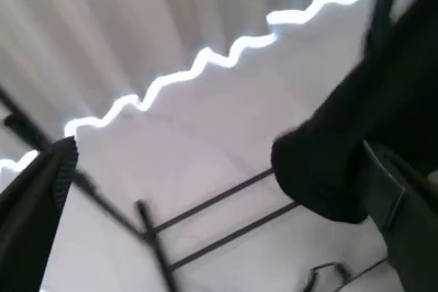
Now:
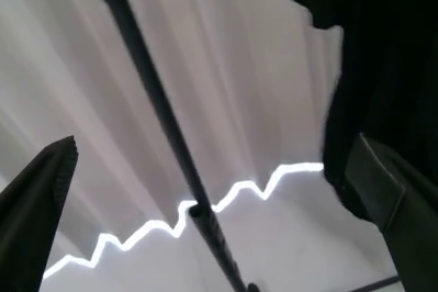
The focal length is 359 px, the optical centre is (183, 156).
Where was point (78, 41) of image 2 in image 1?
out of view
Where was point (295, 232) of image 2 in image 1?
[179, 148]
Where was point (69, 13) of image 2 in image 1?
out of view
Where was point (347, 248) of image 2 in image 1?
[222, 156]
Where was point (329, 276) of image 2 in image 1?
[207, 182]
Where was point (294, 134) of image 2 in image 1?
[170, 57]
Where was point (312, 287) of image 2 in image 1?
[193, 193]
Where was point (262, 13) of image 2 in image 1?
out of view
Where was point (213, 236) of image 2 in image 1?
[32, 143]
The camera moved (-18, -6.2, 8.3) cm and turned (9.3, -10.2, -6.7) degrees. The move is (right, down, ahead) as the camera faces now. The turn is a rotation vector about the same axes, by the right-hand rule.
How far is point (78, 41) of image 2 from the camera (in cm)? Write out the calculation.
Same point in image 1: out of view, so can't triangulate
Estimated depth ~ 88.9 cm
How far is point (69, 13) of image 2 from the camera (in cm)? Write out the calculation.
Same point in image 1: out of view, so can't triangulate
Estimated depth ~ 83.8 cm
